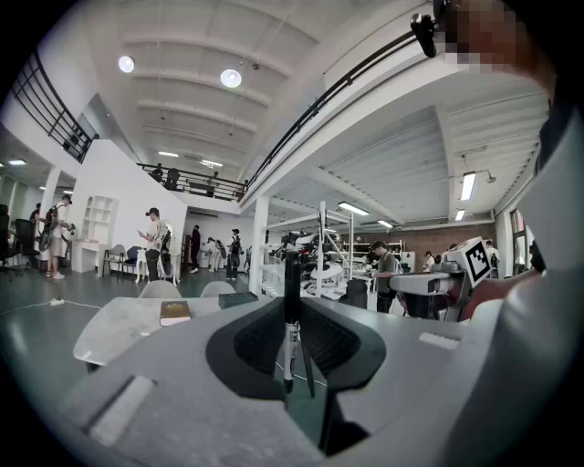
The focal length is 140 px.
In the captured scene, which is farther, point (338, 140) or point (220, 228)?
point (220, 228)

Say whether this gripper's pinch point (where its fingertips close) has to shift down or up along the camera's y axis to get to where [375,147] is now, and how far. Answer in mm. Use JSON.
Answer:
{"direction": "up", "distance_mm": 1338}

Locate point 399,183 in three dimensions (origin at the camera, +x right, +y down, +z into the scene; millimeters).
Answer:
(2441, -1086, 2590)

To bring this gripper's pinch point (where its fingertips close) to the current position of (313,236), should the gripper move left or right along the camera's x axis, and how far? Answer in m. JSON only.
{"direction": "right", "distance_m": 0.296}

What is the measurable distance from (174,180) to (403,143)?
7147 millimetres

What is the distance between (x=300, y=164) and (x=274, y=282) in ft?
9.095

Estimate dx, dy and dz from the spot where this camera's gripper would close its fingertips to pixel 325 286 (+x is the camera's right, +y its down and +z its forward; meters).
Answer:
(0.393, 0.621, 1.465)

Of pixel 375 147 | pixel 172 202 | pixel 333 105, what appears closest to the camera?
pixel 333 105

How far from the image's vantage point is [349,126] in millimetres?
1208

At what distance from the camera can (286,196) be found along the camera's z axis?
410.5 centimetres

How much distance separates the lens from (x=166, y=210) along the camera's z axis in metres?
2.955

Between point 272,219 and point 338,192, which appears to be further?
point 272,219

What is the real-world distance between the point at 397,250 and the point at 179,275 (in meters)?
8.021

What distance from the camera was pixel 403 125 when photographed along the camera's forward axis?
1195 millimetres

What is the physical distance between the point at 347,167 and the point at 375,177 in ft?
2.426

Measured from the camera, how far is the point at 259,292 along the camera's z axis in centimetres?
316.2

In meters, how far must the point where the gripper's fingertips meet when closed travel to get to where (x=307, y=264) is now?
1.999

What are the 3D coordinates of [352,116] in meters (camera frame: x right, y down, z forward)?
(0.657, -1.251, 1.166)

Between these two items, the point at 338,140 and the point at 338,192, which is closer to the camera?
the point at 338,140

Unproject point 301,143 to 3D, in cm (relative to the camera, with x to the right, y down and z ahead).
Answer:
(14.7, -136.1, 192.4)

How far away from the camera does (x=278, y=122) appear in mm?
3720

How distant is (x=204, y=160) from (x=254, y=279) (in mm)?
7756

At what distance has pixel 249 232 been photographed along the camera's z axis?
6.511 meters

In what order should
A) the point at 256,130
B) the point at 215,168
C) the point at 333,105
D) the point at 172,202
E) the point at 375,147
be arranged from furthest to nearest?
the point at 215,168, the point at 256,130, the point at 172,202, the point at 375,147, the point at 333,105

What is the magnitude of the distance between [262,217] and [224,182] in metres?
4.208

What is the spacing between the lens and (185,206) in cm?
327.4

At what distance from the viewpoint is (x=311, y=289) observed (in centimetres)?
147.8
